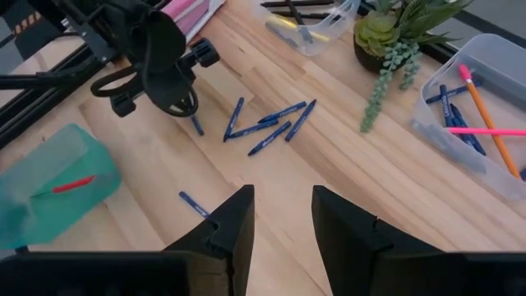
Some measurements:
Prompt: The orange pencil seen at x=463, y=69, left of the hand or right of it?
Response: right

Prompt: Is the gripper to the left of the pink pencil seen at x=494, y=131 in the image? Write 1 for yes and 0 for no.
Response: 1

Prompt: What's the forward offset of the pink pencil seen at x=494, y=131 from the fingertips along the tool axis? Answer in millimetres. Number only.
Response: 245

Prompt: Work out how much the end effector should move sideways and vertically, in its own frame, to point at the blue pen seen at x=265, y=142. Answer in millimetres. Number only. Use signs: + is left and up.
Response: 3, -88

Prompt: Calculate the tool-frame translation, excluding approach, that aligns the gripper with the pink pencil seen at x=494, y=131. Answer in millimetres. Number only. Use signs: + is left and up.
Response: -303, -47

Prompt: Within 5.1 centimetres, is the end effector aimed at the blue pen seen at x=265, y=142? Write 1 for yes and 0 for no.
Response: 0

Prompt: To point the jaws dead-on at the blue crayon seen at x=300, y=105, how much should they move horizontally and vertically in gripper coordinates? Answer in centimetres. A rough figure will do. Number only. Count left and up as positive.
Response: -6, -3

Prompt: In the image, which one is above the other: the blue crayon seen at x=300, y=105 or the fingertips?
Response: the blue crayon seen at x=300, y=105

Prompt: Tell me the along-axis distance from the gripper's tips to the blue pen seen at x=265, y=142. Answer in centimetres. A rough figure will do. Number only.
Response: 32

